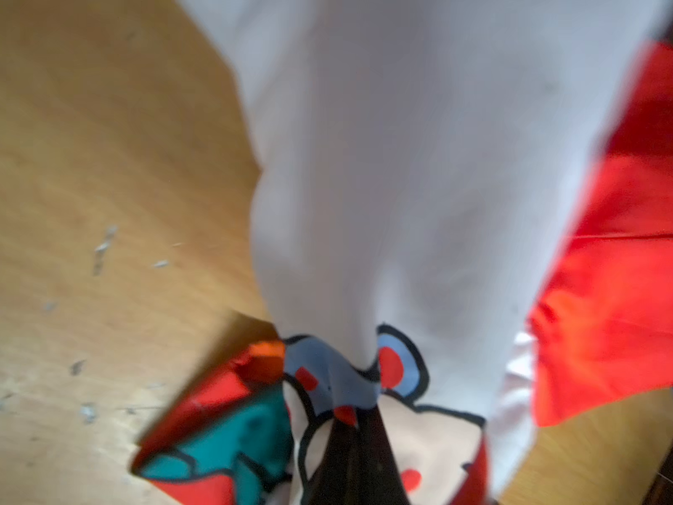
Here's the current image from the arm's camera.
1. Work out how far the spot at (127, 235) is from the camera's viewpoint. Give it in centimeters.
The spot at (127, 235) sits about 11.3 centimeters away.
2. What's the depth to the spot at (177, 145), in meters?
Roughly 0.113 meters from the viewpoint.
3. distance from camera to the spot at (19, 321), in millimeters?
The camera is 106 millimeters from the spot at (19, 321).
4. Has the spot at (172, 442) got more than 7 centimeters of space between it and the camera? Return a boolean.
true
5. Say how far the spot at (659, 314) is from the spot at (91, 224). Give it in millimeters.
It comes to 281 millimeters.
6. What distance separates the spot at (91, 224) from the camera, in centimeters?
The spot at (91, 224) sits about 10.8 centimeters away.
